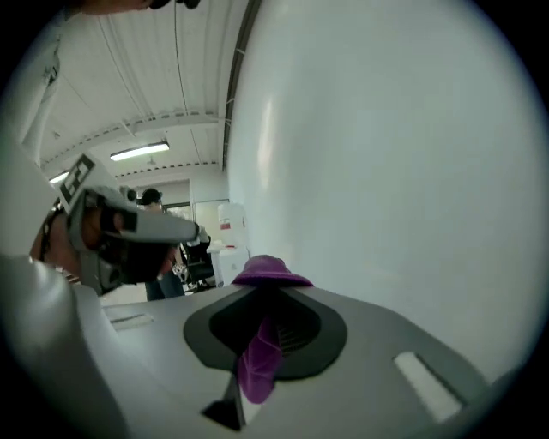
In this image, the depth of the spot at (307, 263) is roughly 38.6 centimeters.
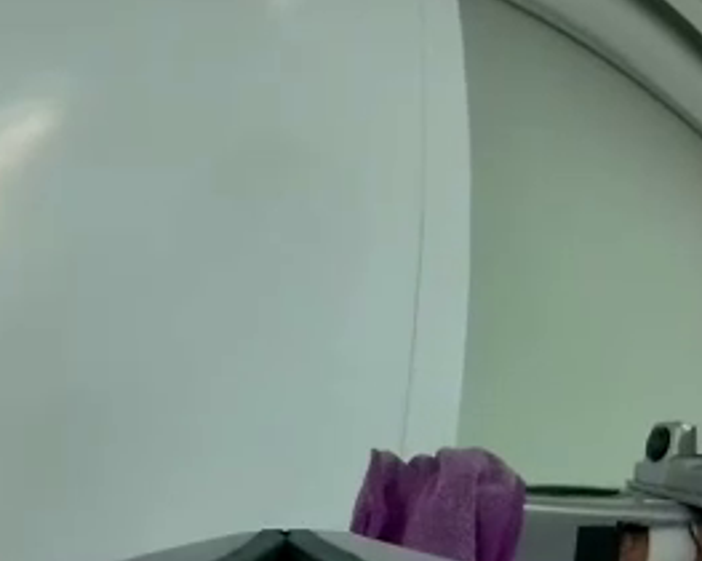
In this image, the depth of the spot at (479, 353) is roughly 98.2 centimeters.
